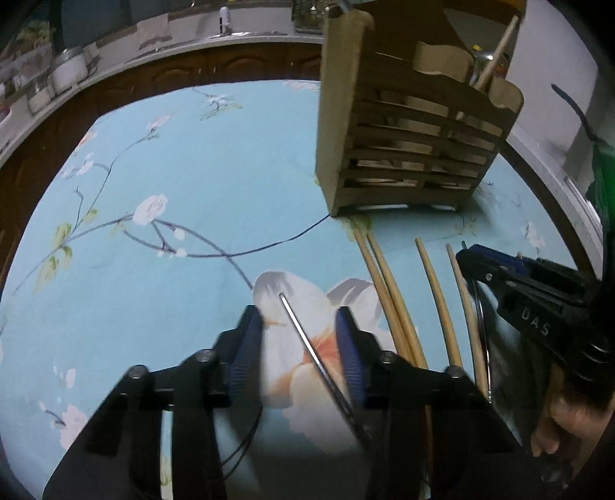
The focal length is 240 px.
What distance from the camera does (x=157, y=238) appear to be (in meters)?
0.149

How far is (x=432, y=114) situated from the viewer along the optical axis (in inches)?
4.16

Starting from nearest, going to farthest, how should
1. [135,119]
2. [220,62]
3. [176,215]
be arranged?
1. [176,215]
2. [135,119]
3. [220,62]

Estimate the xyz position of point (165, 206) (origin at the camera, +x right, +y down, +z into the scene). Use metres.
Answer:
(-0.104, -0.037, 0.166)

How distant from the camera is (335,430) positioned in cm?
9.2

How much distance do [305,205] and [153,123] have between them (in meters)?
0.270

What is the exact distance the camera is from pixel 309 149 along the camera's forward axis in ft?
0.717

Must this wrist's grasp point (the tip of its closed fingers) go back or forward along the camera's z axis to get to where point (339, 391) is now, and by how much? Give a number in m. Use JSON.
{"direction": "back", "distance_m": 0.026}

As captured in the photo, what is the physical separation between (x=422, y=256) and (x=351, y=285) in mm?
62

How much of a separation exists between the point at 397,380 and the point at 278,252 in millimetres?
105

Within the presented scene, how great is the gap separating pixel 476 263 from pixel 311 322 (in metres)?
0.118

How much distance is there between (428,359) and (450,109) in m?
0.151

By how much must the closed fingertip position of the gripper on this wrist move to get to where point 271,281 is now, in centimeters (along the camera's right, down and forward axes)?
(-1.4, -1.8, 0.7)

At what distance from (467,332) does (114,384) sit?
224mm

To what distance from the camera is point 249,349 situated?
97 millimetres

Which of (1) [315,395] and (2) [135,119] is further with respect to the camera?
(2) [135,119]

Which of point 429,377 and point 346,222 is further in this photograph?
point 346,222

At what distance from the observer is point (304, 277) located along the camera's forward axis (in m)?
0.141

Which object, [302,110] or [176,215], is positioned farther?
[302,110]

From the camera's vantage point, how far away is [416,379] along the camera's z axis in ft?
0.198

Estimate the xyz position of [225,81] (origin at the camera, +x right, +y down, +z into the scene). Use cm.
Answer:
(-32.8, -79.3, 85.4)

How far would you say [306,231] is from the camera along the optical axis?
6.32 inches

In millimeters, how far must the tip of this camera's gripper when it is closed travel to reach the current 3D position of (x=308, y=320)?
9

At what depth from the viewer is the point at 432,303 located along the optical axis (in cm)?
13.5

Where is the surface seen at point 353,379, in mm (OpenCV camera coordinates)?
(21, 47, 77)

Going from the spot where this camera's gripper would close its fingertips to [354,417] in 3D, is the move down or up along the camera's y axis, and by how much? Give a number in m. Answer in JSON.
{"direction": "down", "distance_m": 0.049}

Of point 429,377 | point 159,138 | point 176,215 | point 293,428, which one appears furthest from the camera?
point 159,138
